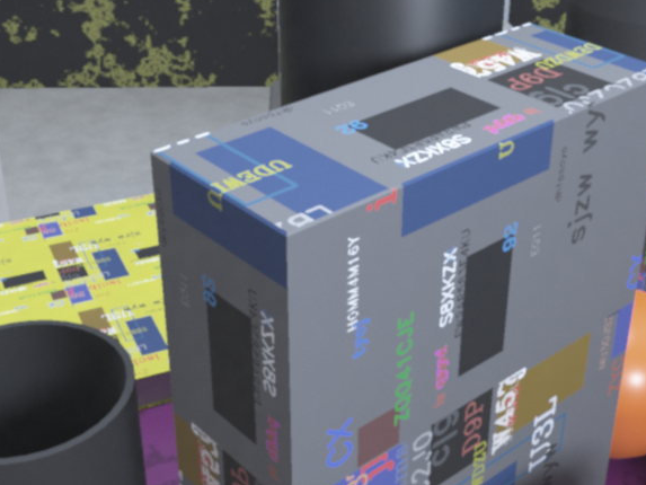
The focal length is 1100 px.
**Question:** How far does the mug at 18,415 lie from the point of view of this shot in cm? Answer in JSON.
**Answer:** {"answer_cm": 45.6}

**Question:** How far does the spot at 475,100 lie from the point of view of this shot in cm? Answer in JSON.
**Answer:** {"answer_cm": 34.0}

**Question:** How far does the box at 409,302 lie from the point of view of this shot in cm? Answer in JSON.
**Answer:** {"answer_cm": 31.5}

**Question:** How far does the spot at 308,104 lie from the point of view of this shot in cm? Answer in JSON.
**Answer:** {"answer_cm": 33.8}

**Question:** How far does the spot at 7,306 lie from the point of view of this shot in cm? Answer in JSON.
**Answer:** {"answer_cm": 57.7}

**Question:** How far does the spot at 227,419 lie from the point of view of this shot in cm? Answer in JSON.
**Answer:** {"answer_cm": 33.0}

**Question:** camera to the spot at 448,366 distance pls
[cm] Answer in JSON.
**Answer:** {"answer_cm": 34.2}

